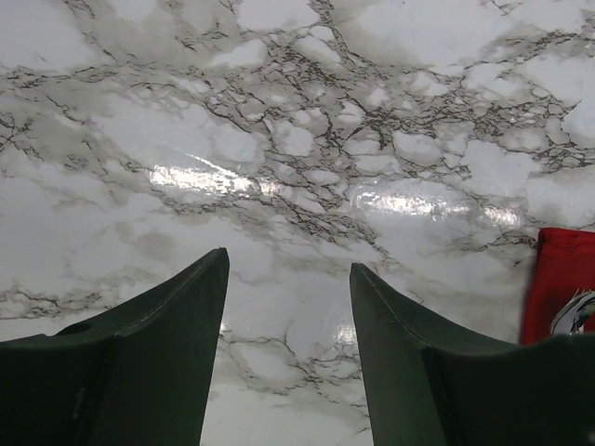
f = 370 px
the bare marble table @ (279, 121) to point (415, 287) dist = 6 in
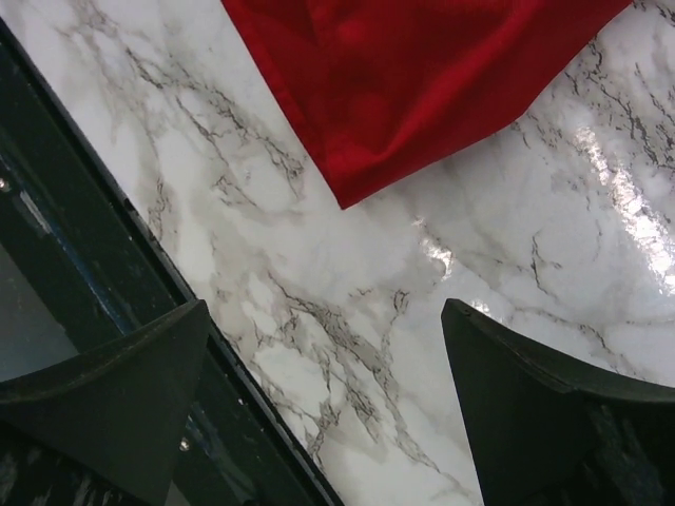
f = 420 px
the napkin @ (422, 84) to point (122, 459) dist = 5 in
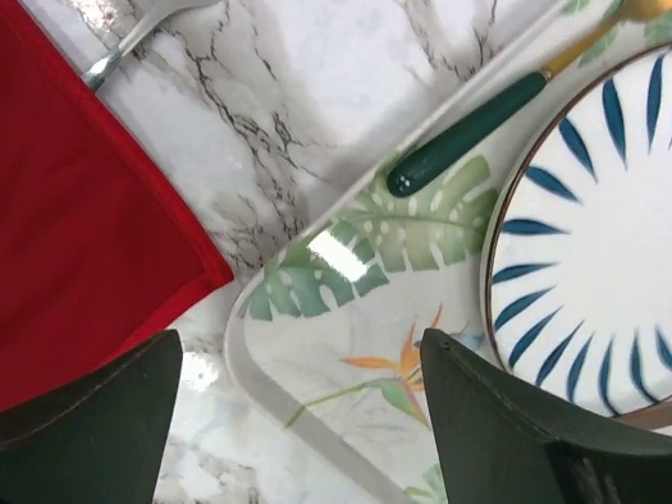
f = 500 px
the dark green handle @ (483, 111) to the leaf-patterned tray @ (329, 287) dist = 4 in
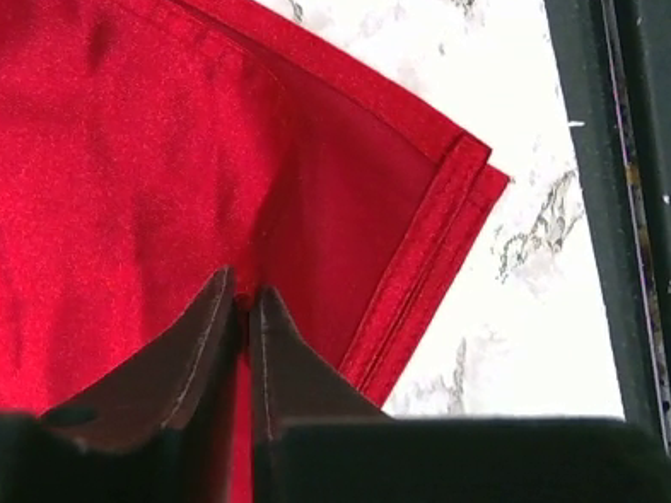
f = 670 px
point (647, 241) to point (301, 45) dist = 4 in
